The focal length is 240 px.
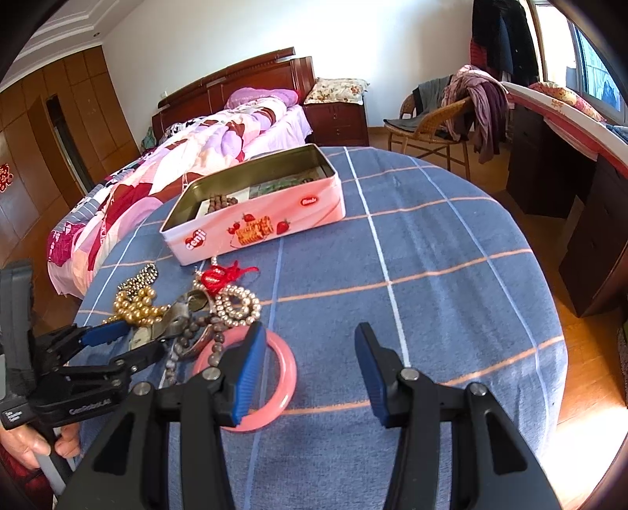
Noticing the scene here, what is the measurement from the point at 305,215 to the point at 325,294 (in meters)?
0.09

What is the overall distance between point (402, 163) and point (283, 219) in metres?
0.20

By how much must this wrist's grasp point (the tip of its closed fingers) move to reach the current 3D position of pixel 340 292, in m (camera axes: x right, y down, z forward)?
(0.025, -0.018, 0.055)

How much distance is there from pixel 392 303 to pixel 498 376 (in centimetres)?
9.3

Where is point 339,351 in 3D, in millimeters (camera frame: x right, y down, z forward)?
(22, 54, 150)

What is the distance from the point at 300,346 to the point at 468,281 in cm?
13.6

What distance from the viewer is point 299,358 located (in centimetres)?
15.3

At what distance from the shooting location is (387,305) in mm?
165

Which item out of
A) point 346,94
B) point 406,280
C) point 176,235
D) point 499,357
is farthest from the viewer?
point 346,94

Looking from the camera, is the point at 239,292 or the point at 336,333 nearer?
the point at 336,333

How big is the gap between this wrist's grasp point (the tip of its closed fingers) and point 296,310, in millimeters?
54

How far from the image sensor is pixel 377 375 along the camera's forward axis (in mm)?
83

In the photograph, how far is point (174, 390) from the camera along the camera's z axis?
0.07m

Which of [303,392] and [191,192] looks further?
[191,192]

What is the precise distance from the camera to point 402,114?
45.25 inches

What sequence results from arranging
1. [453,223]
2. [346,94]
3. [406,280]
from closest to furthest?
[406,280] → [453,223] → [346,94]

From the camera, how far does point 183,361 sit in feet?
0.54

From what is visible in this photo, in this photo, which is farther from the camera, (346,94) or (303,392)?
(346,94)

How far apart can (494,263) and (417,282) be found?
2.90 inches

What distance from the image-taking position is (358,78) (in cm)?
173.0

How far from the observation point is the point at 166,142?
1.13m

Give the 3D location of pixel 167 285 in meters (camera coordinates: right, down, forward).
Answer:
(-0.158, 0.020, 0.240)

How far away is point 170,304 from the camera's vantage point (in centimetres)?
21.7

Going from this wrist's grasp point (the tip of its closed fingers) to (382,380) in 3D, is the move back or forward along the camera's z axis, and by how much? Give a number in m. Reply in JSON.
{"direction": "back", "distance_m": 0.051}

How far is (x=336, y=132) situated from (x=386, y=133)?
600mm

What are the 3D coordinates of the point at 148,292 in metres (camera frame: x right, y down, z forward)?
(-0.179, 0.028, 0.229)

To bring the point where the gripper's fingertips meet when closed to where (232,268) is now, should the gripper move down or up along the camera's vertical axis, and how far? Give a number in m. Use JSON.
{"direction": "up", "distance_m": 0.036}
